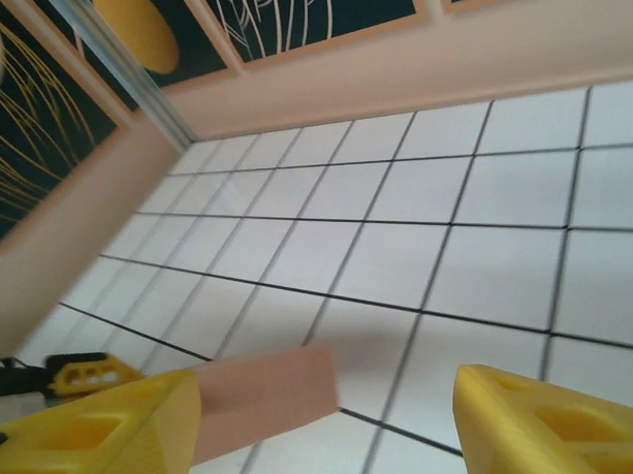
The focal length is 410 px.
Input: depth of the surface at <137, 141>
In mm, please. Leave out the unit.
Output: 842
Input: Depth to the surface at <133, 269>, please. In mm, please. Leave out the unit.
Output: 636
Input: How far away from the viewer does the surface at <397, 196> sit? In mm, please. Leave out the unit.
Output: 466
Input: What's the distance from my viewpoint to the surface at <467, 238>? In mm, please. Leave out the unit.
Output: 384
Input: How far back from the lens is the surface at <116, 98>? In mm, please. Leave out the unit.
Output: 803
